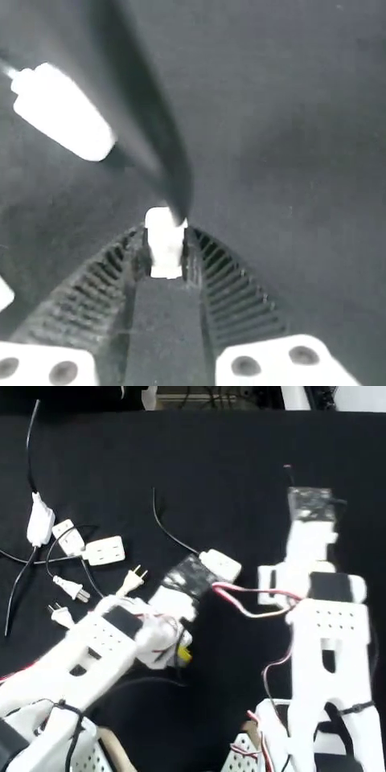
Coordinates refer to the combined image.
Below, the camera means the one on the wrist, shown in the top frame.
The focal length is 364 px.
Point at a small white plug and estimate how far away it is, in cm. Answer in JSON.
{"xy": [165, 233], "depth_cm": 12.2}
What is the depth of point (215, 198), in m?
0.203
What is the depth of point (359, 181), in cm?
20.1
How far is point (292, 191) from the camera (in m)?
0.202
